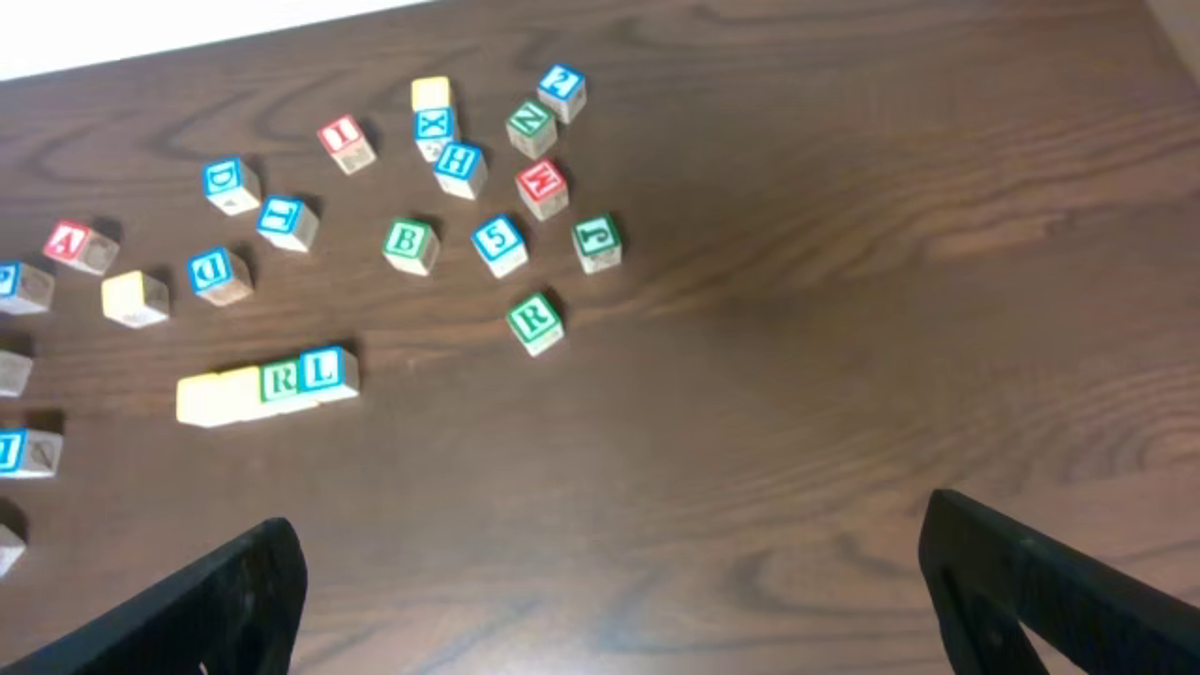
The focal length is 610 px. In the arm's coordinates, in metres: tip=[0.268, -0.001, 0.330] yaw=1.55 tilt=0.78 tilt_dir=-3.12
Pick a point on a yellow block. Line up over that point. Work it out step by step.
Yellow block: pixel (201, 409)
Spot straight below the gripper: (617, 558)
Gap right in the picture ~ -0.293 m
Gap up in the picture ~ 0.095 m
Picture right, in the arm's axes = (cos(yaw), sin(yaw)) = (cos(1.55), sin(1.55)) = (0.021, 1.000)
Picture up, in the arm's axes = (-sin(yaw), cos(yaw)) = (-1.000, 0.021)
Move = gap right * picture right + gap up * picture up = -0.293 * (0.021, 1.000) + 0.095 * (-1.000, 0.021) = (-0.101, -0.291) m
New position = tip + move = (0.268, -0.001) + (-0.101, -0.291) = (0.167, -0.292) m
Length of the move = sqrt((-0.101)**2 + (-0.291)**2) = 0.308 m
Lined up before moving (within 0.02 m)? 0.308 >= 0.02, so no
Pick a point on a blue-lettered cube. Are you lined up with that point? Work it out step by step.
Blue-lettered cube: pixel (460, 169)
Spot straight below the gripper: (617, 558)
Gap right in the picture ~ -0.122 m
Gap up in the picture ~ 0.285 m
Picture right, in the arm's axes = (cos(yaw), sin(yaw)) = (cos(1.55), sin(1.55)) = (0.021, 1.000)
Picture up, in the arm's axes = (-sin(yaw), cos(yaw)) = (-1.000, 0.021)
Move = gap right * picture right + gap up * picture up = -0.122 * (0.021, 1.000) + 0.285 * (-1.000, 0.021) = (-0.288, -0.116) m
New position = tip + move = (0.268, -0.001) + (-0.288, -0.116) = (-0.020, -0.117) m
Length of the move = sqrt((-0.288)**2 + (-0.116)**2) = 0.310 m
Lined up (within 0.02 m)? 0.310 >= 0.02, so no
